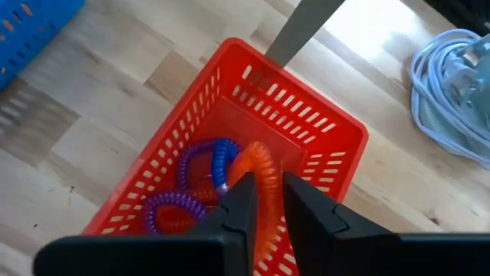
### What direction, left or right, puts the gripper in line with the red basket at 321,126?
Confirmed: right.

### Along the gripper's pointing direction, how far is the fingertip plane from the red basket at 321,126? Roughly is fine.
That'd be 8 centimeters.

